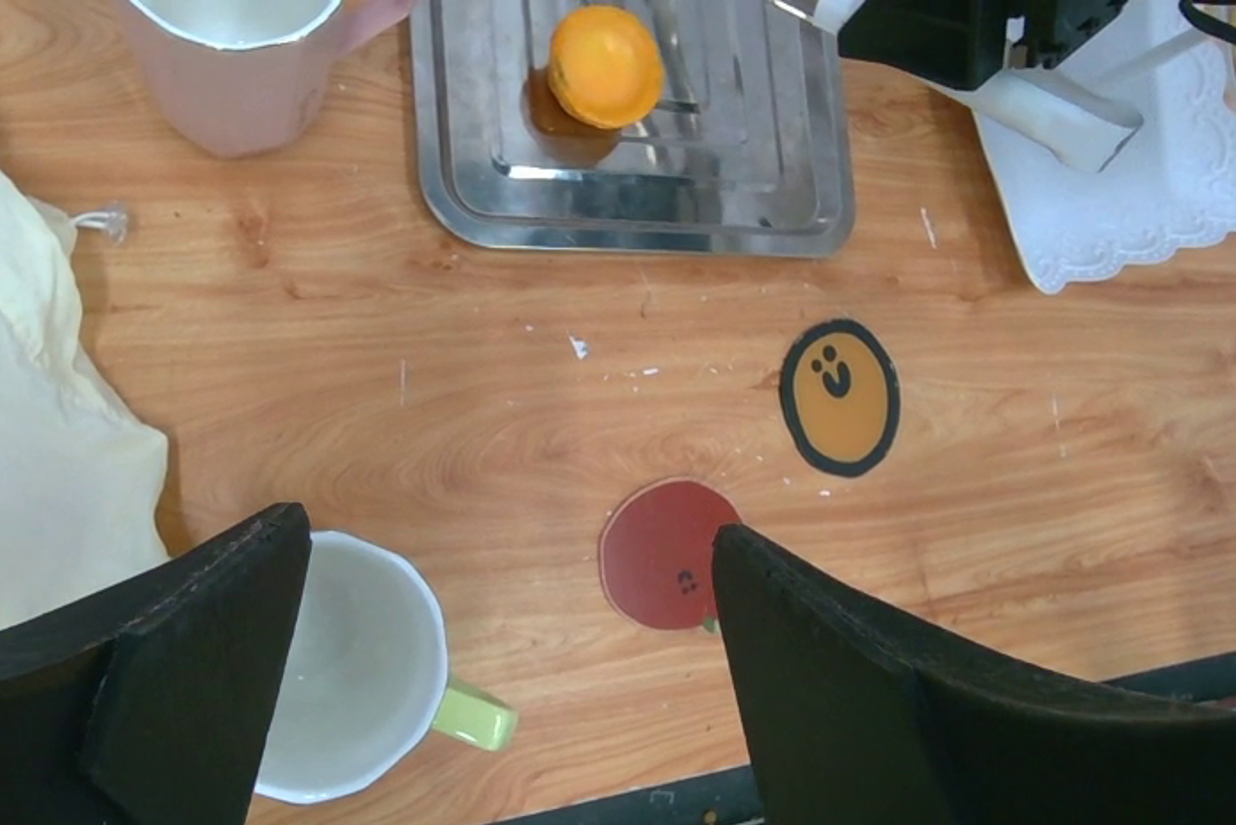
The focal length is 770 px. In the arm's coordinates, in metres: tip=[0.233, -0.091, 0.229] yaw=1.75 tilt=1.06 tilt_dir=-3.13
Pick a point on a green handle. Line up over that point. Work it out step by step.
Green handle: pixel (474, 717)
Going straight down, the gripper lands at: (377, 544)
Offset right in the picture ≈ 0.025 m
Offset up in the picture ≈ -0.059 m
Picture right, in the arm's axes = (cos(yaw), sin(yaw)) = (cos(1.75), sin(1.75)) = (-0.178, 0.984)
Picture up, in the arm's axes = (-sin(yaw), cos(yaw)) = (-0.984, -0.178)
Move = offset right × picture right + offset up × picture up = 0.025 × (-0.178, 0.984) + (-0.059) × (-0.984, -0.178) = (0.054, 0.035) m
Target = tip + move = (0.233, -0.091) + (0.054, 0.035) = (0.287, -0.056) m
Length of the move = √(0.054² + 0.035²) = 0.064 m
Already lined up (within 0.02 m)? 0.064 ≥ 0.02, so no
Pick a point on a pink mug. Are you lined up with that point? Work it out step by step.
Pink mug: pixel (234, 54)
Going straight down, the gripper lands at: (377, 544)
Offset right in the picture ≈ -0.068 m
Offset up in the picture ≈ 0.158 m
Picture right, in the arm's axes = (cos(yaw), sin(yaw)) = (cos(1.75), sin(1.75)) = (-0.178, 0.984)
Picture up, in the arm's axes = (-sin(yaw), cos(yaw)) = (-0.984, -0.178)
Move = offset right × picture right + offset up × picture up = -0.068 × (-0.178, 0.984) + 0.158 × (-0.984, -0.178) = (-0.143, -0.095) m
Target = tip + move = (0.233, -0.091) + (-0.143, -0.095) = (0.090, -0.186) m
Length of the move = √((-0.143)² + (-0.095)²) = 0.172 m
Lined up (within 0.02 m)? 0.172 ≥ 0.02, so no
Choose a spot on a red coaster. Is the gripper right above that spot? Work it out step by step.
Red coaster: pixel (668, 517)
Going straight down, the gripper lands at: (377, 544)
Offset right in the picture ≈ 0.152 m
Offset up in the picture ≈ 0.018 m
Picture right, in the arm's axes = (cos(yaw), sin(yaw)) = (cos(1.75), sin(1.75)) = (-0.178, 0.984)
Picture up, in the arm's axes = (-sin(yaw), cos(yaw)) = (-0.984, -0.178)
Move = offset right × picture right + offset up × picture up = 0.152 × (-0.178, 0.984) + 0.018 × (-0.984, -0.178) = (-0.045, 0.146) m
Target = tip + move = (0.233, -0.091) + (-0.045, 0.146) = (0.188, 0.055) m
Length of the move = √((-0.045)² + 0.146²) = 0.153 m
Lined up (within 0.02 m)? 0.153 ≥ 0.02, so no
